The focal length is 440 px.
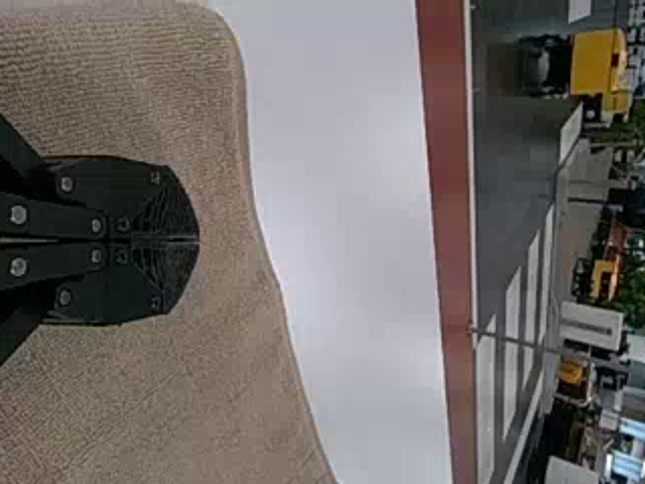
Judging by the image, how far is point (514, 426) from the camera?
5431mm

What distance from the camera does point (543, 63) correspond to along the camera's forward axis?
4.192 metres

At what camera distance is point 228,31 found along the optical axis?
259 mm

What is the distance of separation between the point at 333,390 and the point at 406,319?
0.456ft

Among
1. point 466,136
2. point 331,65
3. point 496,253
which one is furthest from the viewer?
point 496,253

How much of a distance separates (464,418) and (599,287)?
19.144 ft

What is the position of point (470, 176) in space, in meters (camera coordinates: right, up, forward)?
(1.071, 0.473, 3.091)

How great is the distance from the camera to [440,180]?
2.713m

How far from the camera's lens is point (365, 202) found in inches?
15.92

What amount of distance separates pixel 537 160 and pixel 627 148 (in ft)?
15.459

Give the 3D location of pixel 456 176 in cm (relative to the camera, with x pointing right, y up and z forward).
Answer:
(90.6, 44.2, 289.7)

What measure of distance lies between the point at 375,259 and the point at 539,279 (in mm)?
5781

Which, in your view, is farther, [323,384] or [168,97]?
[323,384]

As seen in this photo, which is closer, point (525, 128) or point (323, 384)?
point (323, 384)

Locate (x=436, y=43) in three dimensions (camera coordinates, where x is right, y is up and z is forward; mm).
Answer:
(642, 1117, 2409)

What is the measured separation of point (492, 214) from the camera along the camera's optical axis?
11.901ft

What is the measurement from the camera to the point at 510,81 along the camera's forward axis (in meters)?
3.641

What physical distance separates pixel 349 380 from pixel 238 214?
0.224 m

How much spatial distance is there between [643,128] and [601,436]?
5856 mm

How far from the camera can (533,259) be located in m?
5.072

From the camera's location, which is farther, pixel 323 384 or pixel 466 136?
pixel 466 136

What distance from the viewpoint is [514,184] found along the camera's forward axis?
13.386ft

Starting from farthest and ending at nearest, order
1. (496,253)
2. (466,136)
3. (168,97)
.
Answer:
(496,253) > (466,136) > (168,97)
